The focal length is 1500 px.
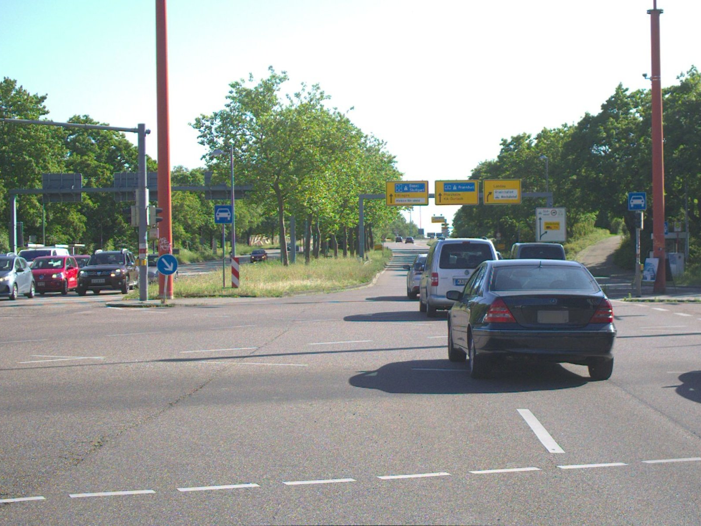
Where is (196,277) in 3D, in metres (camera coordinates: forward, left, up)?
(52.19, 5.33, -0.49)

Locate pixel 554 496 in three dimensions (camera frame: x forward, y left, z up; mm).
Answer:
(9637, -1307, -1489)

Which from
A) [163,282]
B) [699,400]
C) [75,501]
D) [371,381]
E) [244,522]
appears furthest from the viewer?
[163,282]

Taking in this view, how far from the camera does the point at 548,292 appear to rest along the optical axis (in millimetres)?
16886

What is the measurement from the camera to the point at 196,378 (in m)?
17.9

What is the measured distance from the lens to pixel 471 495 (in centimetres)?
967

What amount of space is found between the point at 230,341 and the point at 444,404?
10374 millimetres

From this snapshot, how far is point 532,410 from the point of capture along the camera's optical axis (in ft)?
47.5

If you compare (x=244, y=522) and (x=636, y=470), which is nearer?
(x=244, y=522)

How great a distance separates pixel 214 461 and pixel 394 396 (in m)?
4.98

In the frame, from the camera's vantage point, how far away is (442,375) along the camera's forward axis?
60.4ft

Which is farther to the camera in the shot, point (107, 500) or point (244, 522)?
point (107, 500)

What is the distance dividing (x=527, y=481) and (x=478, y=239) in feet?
77.6

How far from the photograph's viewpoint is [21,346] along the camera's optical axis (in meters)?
23.5

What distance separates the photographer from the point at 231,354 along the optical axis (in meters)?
21.8

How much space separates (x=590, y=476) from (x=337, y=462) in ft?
6.19

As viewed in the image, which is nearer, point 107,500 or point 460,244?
point 107,500

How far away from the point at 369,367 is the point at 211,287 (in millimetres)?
29668

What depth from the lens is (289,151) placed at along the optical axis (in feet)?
259

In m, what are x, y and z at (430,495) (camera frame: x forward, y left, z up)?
(9.66, -0.51, -1.48)

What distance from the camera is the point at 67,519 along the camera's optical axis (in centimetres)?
890

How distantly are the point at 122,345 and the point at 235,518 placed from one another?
1548 cm

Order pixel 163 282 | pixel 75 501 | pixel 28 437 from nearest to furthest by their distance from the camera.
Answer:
1. pixel 75 501
2. pixel 28 437
3. pixel 163 282
